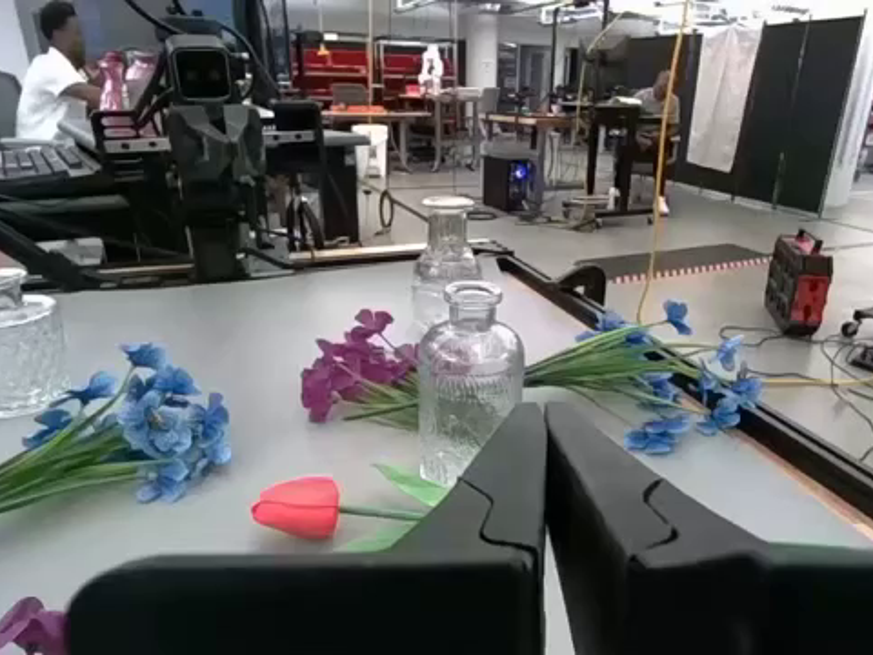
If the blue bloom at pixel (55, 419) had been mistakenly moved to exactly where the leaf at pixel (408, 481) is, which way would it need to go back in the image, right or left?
left
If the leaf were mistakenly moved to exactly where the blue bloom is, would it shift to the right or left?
left
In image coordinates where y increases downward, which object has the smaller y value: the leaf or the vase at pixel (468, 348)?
the vase
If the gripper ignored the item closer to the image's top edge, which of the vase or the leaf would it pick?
the leaf
